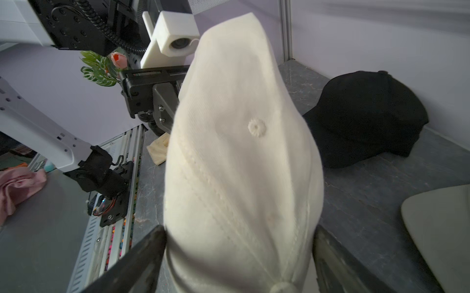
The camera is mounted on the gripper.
From the tips of the fingers, how far is it to the black fabric baseball cap (cm)? Round it. Don't use digits. thirty-five centimetres
